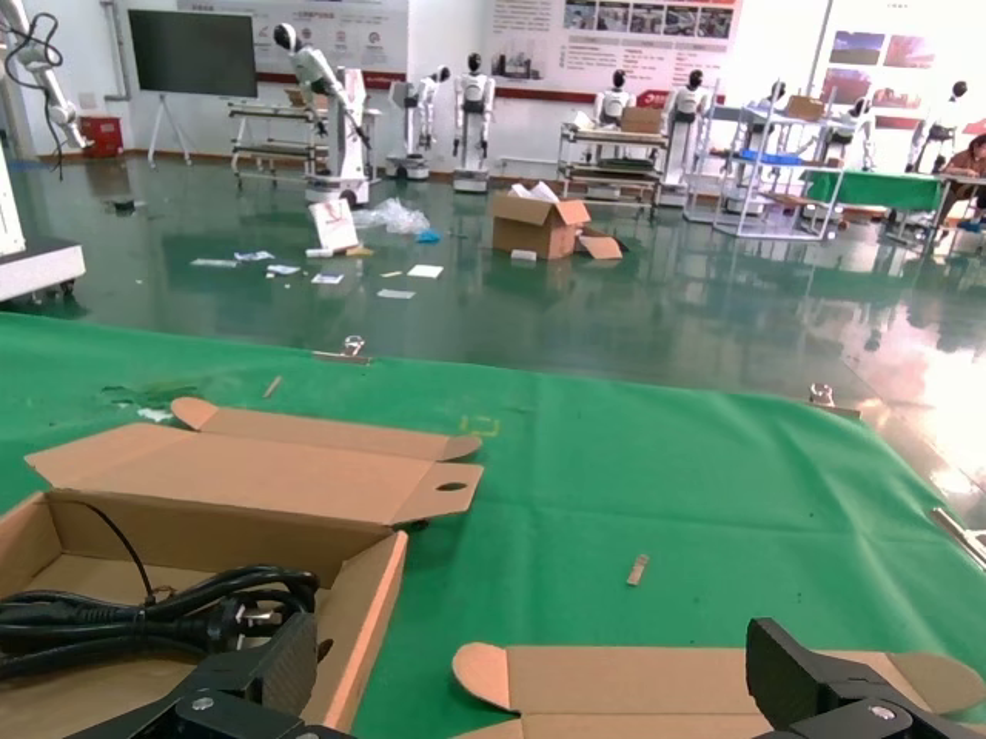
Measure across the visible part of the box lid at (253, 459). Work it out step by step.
True size ≈ 32.4 cm
Edges: (80, 439), (476, 485)
Size in pixels = √((476 - 80)² + (485 - 439)²) = 399 px
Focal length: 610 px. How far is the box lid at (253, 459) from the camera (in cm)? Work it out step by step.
Distance = focal length × true size / size in pixels = 610 × 32.4 / 399 = 49.5 cm
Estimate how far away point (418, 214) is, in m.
4.959
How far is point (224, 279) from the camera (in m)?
3.421
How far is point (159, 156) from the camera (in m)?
6.227
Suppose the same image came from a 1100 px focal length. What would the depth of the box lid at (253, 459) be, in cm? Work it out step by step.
Distance = focal length × true size / size in pixels = 1100 × 32.4 / 399 = 89.3 cm
